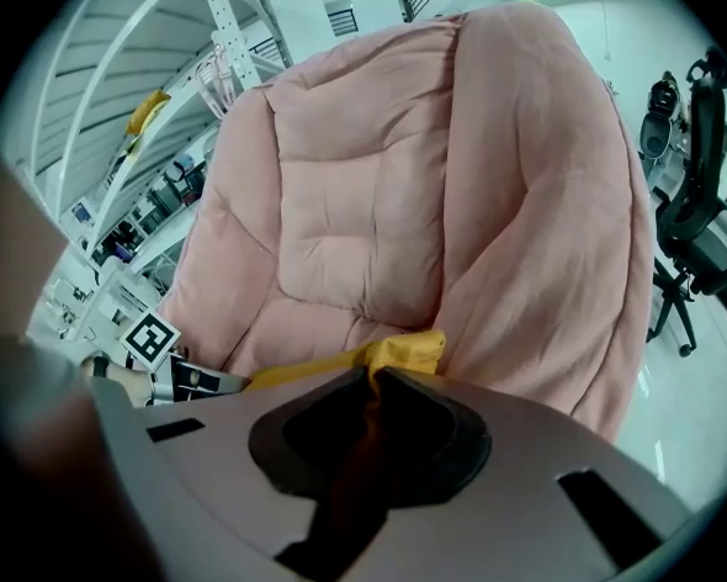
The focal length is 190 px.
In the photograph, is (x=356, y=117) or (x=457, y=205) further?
(x=356, y=117)

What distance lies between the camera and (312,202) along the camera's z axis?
0.330m

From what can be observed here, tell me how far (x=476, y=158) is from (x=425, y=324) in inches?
9.14

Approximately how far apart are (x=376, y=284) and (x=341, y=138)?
0.828 feet

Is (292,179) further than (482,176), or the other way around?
(292,179)

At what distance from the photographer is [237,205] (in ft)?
1.091

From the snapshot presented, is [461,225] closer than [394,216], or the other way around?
[461,225]

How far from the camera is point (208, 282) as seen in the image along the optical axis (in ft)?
1.011

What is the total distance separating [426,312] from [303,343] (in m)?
0.232

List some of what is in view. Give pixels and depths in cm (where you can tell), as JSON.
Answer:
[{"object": "cushion", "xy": [382, 263], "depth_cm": 28.9}, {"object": "black office chair", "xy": [701, 212]}]

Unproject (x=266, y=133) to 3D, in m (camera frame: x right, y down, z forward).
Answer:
(-0.213, -0.330, 0.299)

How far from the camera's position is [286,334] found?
1.168 ft

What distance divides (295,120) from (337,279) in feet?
1.023

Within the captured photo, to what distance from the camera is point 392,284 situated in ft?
0.928

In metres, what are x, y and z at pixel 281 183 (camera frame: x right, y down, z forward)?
(-0.181, -0.231, 0.352)

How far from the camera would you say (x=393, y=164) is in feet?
0.766

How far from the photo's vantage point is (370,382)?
0.102 m

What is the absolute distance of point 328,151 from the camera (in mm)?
279
